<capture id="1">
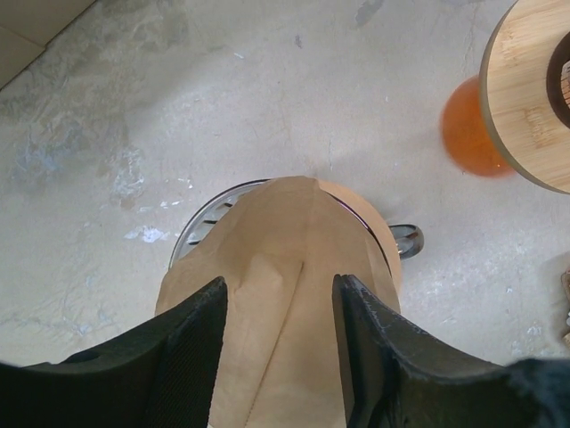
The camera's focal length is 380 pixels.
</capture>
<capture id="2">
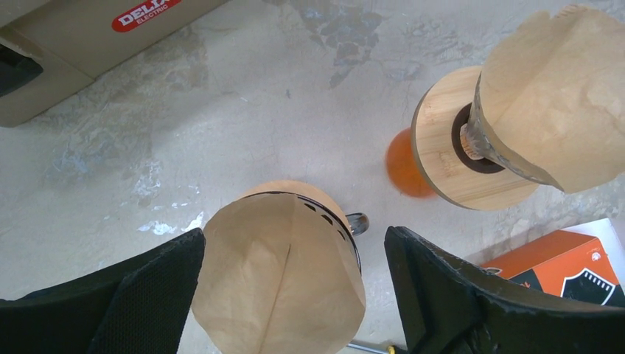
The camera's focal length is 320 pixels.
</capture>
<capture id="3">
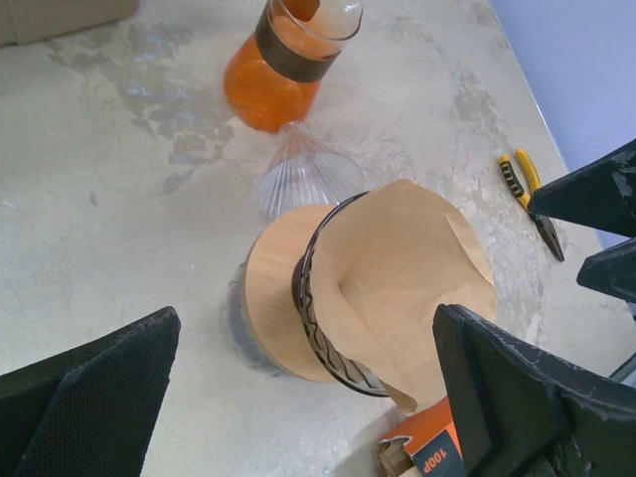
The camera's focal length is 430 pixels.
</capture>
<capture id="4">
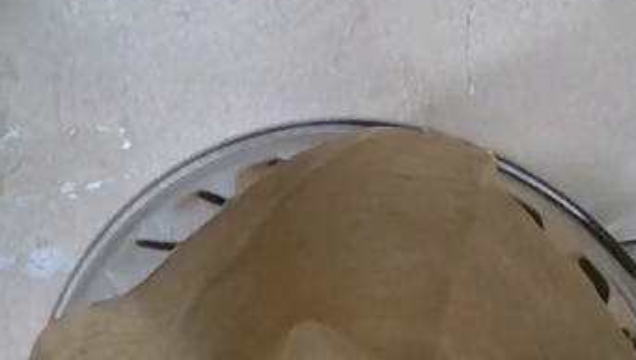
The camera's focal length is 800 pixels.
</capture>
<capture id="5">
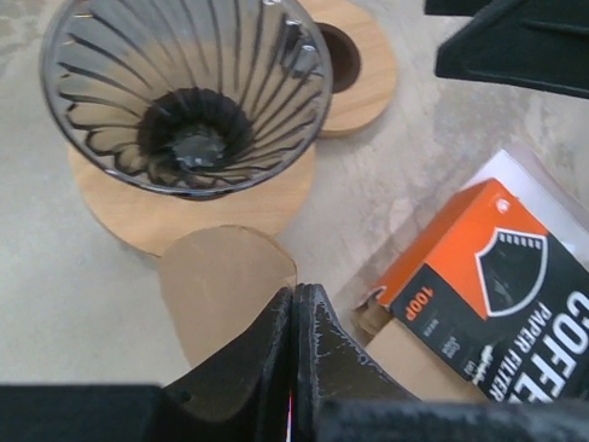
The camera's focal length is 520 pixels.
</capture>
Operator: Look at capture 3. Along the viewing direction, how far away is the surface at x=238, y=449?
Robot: About 330 millimeters.
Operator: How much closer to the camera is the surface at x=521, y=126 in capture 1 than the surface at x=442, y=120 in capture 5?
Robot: 245 millimeters.
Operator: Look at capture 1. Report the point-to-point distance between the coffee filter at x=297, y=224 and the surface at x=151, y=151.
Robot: About 239 millimeters.
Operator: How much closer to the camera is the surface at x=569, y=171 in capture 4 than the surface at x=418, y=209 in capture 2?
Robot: 116 millimeters.
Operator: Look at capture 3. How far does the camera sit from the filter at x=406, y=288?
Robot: About 257 millimeters.
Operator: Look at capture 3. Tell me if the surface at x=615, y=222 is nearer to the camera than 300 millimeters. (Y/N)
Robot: Y.
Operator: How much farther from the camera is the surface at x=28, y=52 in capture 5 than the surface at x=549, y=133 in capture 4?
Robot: 88 millimeters.
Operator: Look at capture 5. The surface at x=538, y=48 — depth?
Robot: About 186 millimeters.
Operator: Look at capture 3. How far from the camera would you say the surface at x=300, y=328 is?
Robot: About 265 millimeters.
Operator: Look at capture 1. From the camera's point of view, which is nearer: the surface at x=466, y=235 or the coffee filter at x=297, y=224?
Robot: The coffee filter at x=297, y=224.
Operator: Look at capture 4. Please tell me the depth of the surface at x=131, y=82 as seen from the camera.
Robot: About 301 millimeters.
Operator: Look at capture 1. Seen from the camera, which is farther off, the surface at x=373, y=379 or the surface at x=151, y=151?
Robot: The surface at x=151, y=151.
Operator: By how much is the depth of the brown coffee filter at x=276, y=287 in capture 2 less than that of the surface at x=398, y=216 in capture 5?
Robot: 210 millimeters.
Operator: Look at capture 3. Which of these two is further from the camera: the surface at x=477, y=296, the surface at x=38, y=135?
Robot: The surface at x=38, y=135.
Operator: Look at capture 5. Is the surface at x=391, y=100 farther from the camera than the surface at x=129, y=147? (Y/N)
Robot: Y.
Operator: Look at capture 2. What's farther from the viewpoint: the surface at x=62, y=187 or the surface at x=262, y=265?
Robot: The surface at x=62, y=187.
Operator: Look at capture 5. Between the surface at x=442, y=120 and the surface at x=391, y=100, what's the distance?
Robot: About 48 millimeters.
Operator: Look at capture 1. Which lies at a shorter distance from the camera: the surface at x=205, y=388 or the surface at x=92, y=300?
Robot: The surface at x=205, y=388.
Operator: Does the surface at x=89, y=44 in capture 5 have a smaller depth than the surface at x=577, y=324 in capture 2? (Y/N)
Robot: N.
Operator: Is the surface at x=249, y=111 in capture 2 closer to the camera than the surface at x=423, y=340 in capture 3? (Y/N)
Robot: N.
